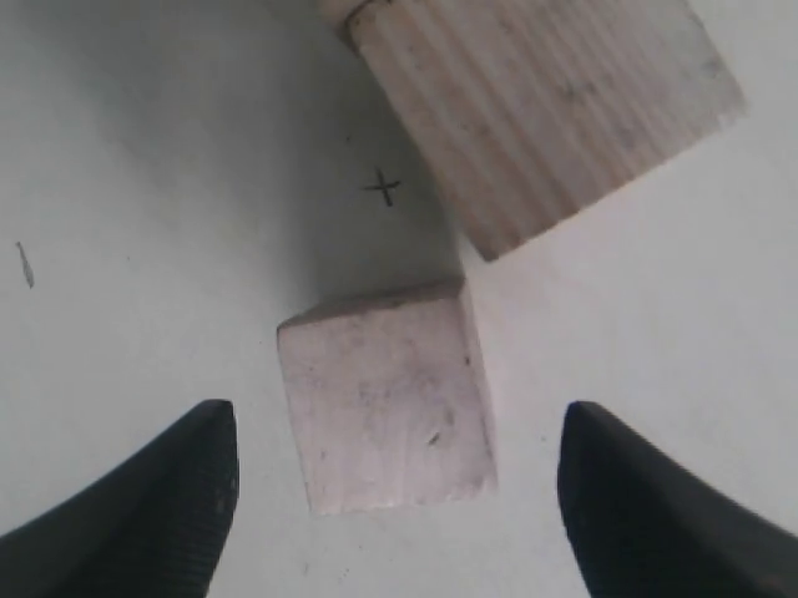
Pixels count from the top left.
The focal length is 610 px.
Query: Please report the distance between the fingertips and the smallest cube @ [387, 400].
Result: 0.7 cm
Query: What's the left-right and up-down distance between where the gripper is pointing and the small pencil cross @ [384, 187]?
Result: 0.2 cm left / 3.8 cm up
Query: Teleop check — nudging the hand 4 cm forward, would it still be short of the small pencil cross @ [384, 187]?
Result: yes
